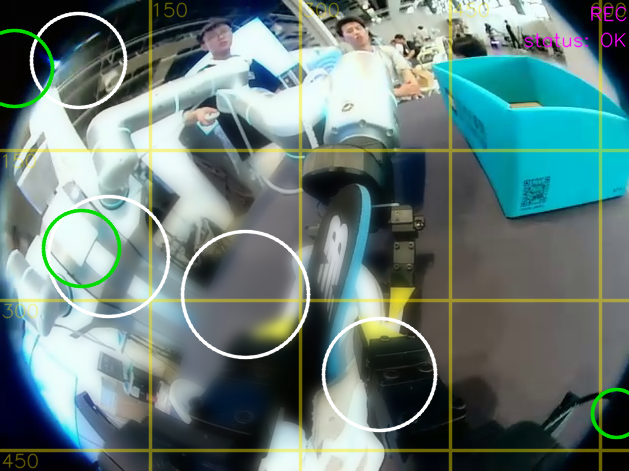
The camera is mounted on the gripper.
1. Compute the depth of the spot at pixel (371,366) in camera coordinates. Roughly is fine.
73 millimetres.
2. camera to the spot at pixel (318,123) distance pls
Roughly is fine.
273 millimetres.
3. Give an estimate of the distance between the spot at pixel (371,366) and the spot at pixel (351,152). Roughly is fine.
149 millimetres.
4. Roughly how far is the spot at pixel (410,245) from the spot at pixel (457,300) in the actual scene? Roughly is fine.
80 millimetres.
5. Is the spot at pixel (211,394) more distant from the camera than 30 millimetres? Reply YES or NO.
YES.
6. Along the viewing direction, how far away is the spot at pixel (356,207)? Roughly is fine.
107 millimetres.
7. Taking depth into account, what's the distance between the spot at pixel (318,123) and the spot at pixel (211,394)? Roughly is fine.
322 millimetres.
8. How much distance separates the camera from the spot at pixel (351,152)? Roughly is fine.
156 millimetres.
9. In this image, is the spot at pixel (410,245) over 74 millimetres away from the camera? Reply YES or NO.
YES.
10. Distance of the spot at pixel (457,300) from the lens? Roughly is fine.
176 millimetres.
